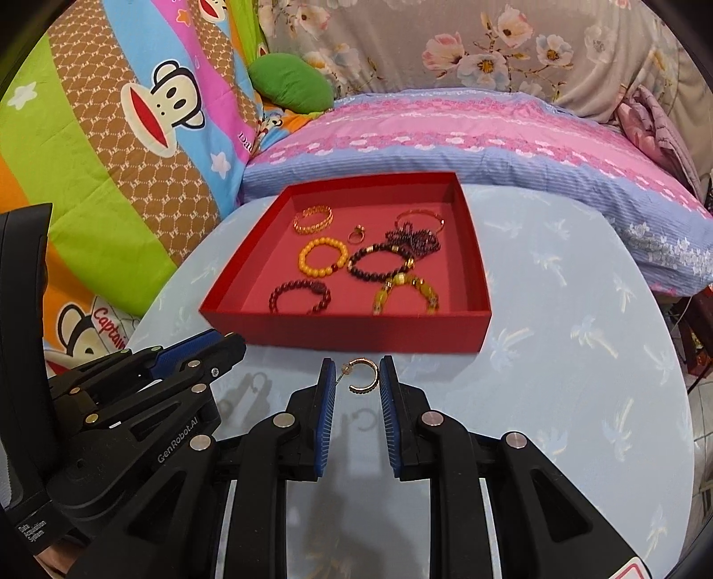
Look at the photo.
[request] what is distance of the spot at (556, 345) to the camera
[reply] 18 centimeters
[request] what is distance of the spot at (383, 123) to the camera
[reply] 60 centimeters
[request] Compare the depth of the spot at (165, 214) and the spot at (232, 224); which is closer to the camera?
[reply] the spot at (165, 214)
[request] The spot at (183, 415) is how far from the camera?
[reply] 8 centimeters
[request] From the camera's point of view, is the spot at (320, 101) more than 180 centimeters away?
[reply] no
[request] Estimate the true distance between the spot at (550, 202) and the spot at (232, 224).
[reply] 52 centimeters
[request] please estimate depth for the spot at (550, 202)
[reply] 32 centimeters
